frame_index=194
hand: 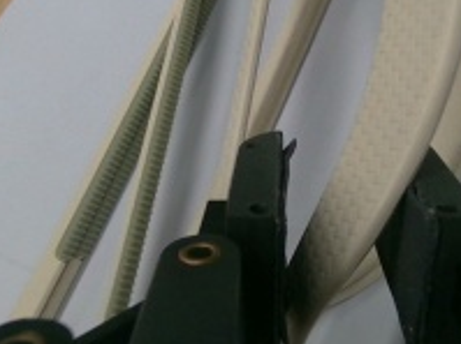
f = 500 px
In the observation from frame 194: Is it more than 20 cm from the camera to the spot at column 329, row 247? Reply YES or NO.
NO
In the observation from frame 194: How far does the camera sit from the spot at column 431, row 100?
The camera is 7.1 cm from the spot at column 431, row 100.
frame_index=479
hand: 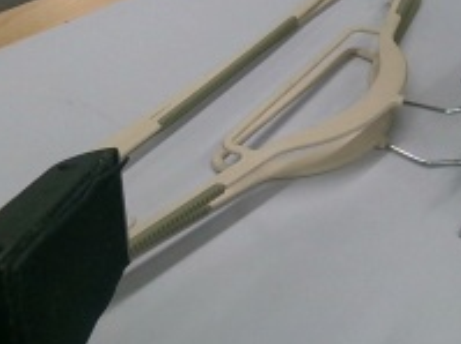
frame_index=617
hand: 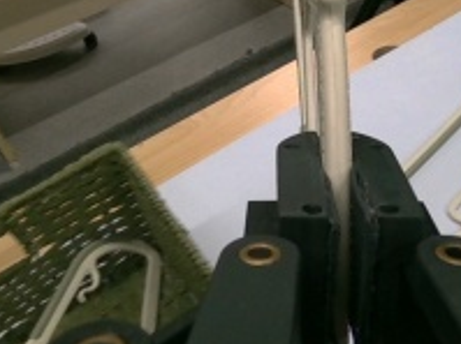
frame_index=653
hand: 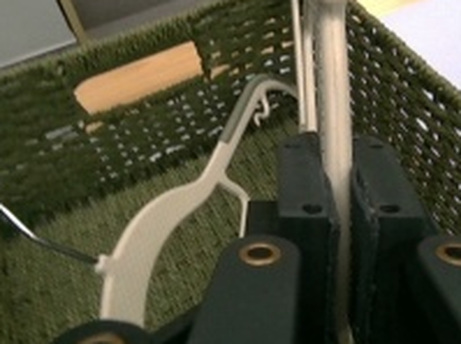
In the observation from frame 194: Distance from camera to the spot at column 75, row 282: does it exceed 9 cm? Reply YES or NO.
YES
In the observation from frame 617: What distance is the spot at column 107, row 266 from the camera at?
It's about 42.0 cm away.
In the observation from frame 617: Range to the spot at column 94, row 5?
Roughly 145.0 cm.
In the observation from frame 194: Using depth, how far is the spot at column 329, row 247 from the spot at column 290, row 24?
They're about 11.7 cm apart.
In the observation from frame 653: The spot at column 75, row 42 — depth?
147.2 cm from the camera.
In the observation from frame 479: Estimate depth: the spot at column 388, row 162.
It's 28.7 cm away.
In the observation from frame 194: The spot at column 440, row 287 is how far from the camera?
Close to 7.4 cm.
